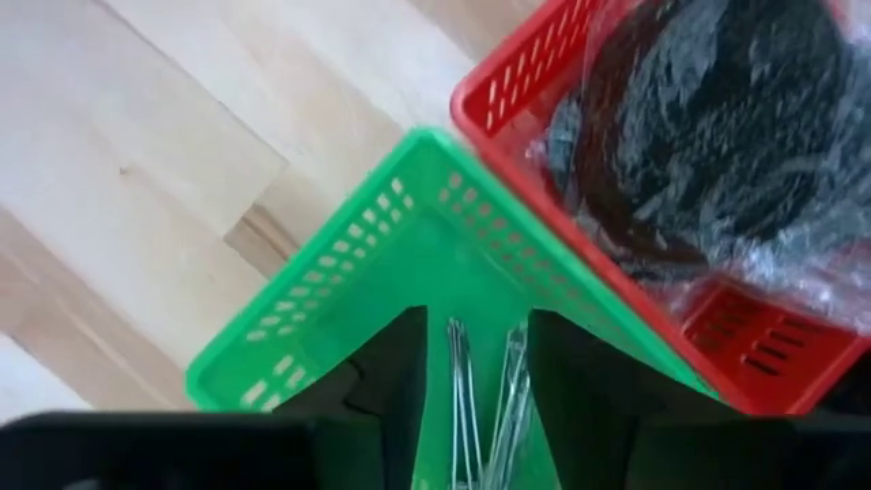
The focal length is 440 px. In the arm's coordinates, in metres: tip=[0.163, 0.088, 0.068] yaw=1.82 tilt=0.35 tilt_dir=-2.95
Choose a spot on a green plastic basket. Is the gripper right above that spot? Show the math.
Green plastic basket: at (430, 242)
Going straight down, the gripper lands at: (457, 287)
Offset right in the image: about -0.012 m
Offset up in the image: about 0.019 m
Image right, in the arm's axes = (cos(yaw), sin(yaw)) = (cos(1.82), sin(1.82)) = (-0.247, 0.969)
Image up, in the arm's axes = (-sin(yaw), cos(yaw)) = (-0.969, -0.247)
Move = offset right * image right + offset up * image up = -0.012 * (-0.247, 0.969) + 0.019 * (-0.969, -0.247) = (-0.015, -0.016) m
Target = tip + move = (0.163, 0.088) + (-0.015, -0.016) = (0.148, 0.072) m
Length of the move = sqrt((-0.015)^2 + (-0.016)^2) = 0.022 m
Lined up (within 0.02 m)? 0.022 >= 0.02, so no
